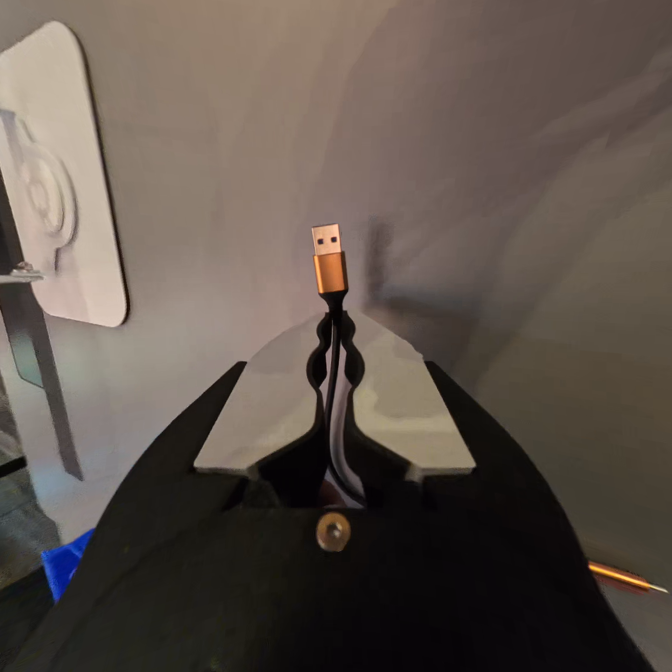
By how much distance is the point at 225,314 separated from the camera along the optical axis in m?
0.207

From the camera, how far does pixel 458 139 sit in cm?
12.3

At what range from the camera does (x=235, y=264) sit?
192 millimetres

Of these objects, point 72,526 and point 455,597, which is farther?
point 72,526

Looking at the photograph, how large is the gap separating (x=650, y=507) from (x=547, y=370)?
0.073 m

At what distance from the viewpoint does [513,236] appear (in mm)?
123

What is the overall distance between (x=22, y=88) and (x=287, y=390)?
1.213ft

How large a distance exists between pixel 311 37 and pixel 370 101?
4.5 cm

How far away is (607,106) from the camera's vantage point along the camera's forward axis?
0.334ft

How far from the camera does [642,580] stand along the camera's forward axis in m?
0.128

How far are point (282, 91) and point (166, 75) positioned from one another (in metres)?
0.091

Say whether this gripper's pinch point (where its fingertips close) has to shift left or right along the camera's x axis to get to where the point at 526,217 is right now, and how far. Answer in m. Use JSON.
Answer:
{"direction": "right", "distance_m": 0.080}

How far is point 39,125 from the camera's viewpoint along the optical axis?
239 millimetres

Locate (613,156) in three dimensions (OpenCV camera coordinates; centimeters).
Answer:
(10.3, -6.6, 10.4)

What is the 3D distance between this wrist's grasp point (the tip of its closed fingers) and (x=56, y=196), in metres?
0.280

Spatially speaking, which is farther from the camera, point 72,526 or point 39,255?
point 72,526

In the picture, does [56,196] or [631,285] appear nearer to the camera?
[631,285]

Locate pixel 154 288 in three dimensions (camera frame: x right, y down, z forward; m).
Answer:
(-0.150, -0.039, 0.233)

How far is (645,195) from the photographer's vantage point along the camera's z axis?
10.3cm

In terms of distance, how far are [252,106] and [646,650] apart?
346mm

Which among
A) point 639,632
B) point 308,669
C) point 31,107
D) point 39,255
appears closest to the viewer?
point 308,669

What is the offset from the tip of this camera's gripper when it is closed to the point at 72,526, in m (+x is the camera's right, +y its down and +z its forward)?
(-0.426, 0.318, 0.312)

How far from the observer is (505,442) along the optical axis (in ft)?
0.224

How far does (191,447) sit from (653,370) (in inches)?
6.67

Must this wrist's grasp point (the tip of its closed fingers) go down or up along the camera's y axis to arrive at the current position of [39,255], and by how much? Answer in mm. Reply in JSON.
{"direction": "up", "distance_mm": 71}

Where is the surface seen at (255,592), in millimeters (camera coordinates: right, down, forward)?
(-12, 39, 42)

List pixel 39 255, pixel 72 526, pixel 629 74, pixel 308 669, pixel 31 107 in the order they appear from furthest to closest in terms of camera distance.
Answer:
pixel 72 526 → pixel 39 255 → pixel 31 107 → pixel 629 74 → pixel 308 669
